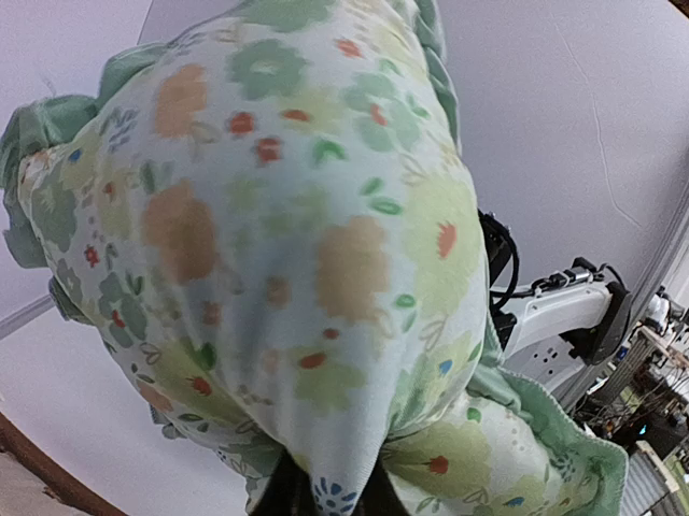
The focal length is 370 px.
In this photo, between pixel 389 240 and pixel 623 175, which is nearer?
pixel 389 240

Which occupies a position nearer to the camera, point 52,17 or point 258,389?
point 258,389

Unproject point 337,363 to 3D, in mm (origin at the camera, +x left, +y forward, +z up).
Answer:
(-1, 58, -18)

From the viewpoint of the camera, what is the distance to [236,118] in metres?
0.064

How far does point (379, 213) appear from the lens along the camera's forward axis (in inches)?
2.48

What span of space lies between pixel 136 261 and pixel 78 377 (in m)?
0.568

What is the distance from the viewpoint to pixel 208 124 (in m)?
0.065

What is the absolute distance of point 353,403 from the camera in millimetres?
57

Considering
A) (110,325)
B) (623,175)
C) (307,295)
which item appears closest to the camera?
(307,295)

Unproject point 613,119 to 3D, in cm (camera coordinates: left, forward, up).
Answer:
(-46.7, 46.2, 22.2)

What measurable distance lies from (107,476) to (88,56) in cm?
63.2

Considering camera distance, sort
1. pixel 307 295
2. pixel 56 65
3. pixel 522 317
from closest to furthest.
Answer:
pixel 307 295 < pixel 522 317 < pixel 56 65

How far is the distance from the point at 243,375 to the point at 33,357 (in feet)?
2.035

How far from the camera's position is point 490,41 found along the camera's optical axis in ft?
1.522

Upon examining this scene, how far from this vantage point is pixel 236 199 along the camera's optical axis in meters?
0.063

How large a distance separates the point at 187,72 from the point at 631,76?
69.6cm

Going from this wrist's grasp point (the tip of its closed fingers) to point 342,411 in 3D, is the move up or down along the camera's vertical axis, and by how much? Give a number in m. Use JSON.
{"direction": "up", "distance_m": 0.026}

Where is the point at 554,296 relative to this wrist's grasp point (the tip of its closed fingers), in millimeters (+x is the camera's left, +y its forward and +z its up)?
(-233, 244, 6)

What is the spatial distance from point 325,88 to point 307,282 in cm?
3.7

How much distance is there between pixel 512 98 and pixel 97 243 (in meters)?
0.581

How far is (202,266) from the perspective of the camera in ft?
0.215

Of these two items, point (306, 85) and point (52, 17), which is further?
point (52, 17)

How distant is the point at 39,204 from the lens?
0.277 ft

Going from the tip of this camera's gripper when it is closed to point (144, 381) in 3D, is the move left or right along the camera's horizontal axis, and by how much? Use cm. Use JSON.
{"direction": "left", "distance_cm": 5.1}

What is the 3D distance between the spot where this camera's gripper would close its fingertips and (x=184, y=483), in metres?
0.448

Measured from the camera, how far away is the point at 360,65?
71mm

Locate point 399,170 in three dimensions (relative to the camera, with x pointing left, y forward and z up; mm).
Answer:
(-12, 68, 16)
